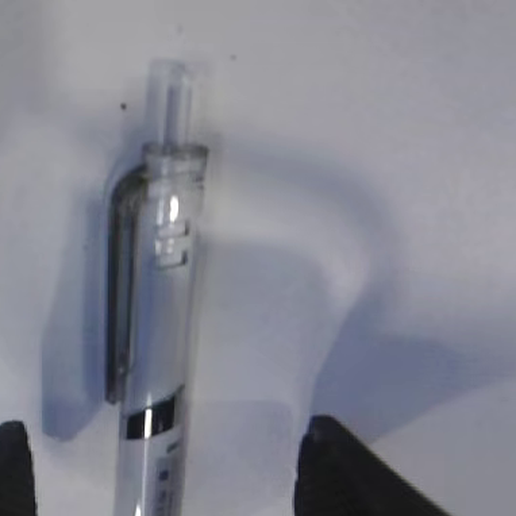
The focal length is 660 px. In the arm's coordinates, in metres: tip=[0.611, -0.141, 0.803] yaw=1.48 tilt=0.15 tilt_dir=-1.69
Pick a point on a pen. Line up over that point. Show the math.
Pen: pixel (157, 407)
Where the gripper would land: (159, 437)
Offset right in the picture ≈ -0.001 m
Offset up in the picture ≈ 0.008 m
Picture right, in the arm's axes = (cos(yaw), sin(yaw)) = (cos(1.48), sin(1.48)) = (0.091, 0.996)
Picture up, in the arm's axes = (-sin(yaw), cos(yaw)) = (-0.996, 0.091)
Move = offset right × picture right + offset up × picture up = -0.001 × (0.091, 0.996) + 0.008 × (-0.996, 0.091) = (-0.008, 0.000) m
Target = tip + move = (0.611, -0.141) + (-0.008, 0.000) = (0.603, -0.141) m
Distance to move = √((-0.008)² + 0.000²) = 0.008 m
Already lined up (within 0.02 m)? 0.008 < 0.02, so yes
